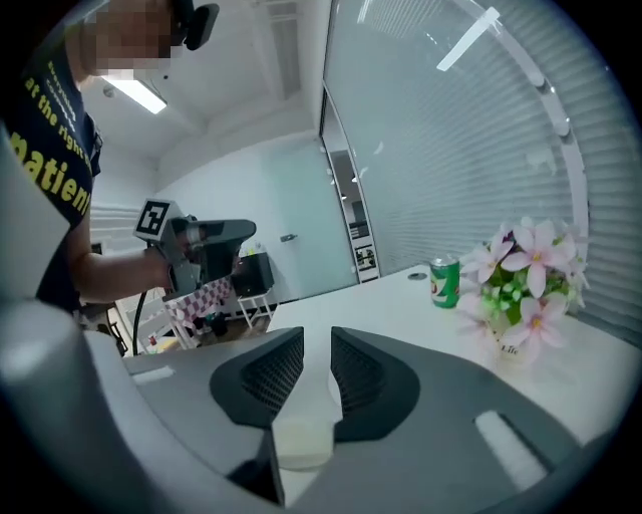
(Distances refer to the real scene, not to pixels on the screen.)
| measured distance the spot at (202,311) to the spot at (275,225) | 1.36m |
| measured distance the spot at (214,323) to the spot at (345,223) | 2.29m |
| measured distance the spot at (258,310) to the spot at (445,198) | 2.59m |
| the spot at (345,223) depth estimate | 2.05m |
